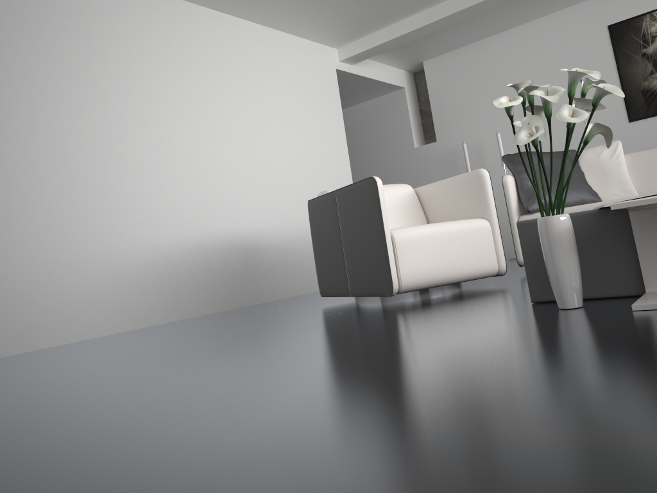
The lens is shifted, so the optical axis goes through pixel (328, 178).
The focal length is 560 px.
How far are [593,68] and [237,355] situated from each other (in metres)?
5.16

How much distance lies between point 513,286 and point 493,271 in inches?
6.5

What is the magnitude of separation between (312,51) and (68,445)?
5.07 metres

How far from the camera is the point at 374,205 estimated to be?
9.43ft

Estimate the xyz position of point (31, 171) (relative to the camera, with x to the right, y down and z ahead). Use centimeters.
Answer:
(-178, -4, 339)

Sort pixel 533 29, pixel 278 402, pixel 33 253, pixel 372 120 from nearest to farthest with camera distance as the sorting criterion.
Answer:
pixel 278 402
pixel 33 253
pixel 533 29
pixel 372 120

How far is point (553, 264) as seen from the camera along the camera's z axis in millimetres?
1885

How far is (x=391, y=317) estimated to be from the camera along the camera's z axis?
2.35m

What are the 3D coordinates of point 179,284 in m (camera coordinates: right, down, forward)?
(-1.06, 0.75, 4.02)

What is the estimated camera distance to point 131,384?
163 cm

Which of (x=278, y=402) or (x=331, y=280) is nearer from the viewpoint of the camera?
(x=278, y=402)

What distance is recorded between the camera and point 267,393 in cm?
126

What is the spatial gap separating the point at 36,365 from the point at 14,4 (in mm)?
2277

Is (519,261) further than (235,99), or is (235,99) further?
(235,99)

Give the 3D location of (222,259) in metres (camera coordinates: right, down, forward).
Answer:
(-0.82, 0.62, 4.37)

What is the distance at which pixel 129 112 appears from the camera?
400 cm

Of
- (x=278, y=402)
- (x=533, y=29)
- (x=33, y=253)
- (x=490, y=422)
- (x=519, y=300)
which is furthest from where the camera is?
(x=533, y=29)

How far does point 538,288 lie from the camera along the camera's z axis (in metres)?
2.13

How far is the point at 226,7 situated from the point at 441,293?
310 centimetres

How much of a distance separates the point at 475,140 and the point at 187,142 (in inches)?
140

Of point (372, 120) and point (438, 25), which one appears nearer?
point (438, 25)

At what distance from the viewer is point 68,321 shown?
3384mm

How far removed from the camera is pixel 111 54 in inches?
157
